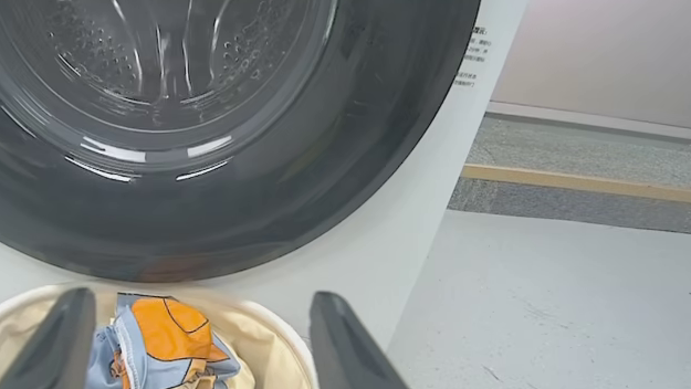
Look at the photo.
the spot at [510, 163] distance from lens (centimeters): 140.7
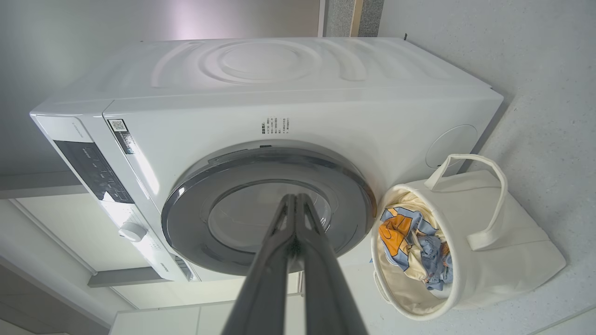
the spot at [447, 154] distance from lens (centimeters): 50.7
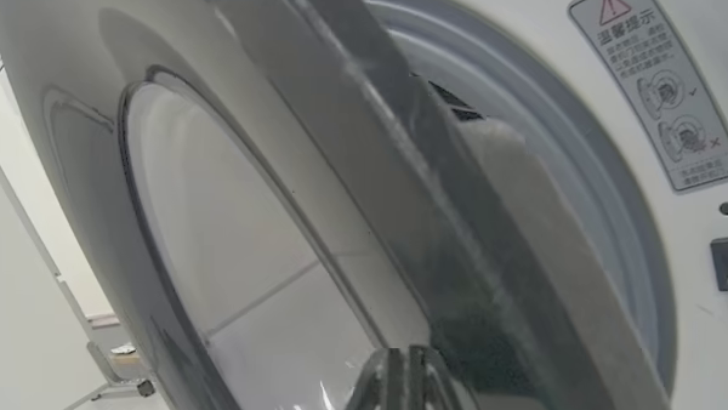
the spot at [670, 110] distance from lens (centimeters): 22.1
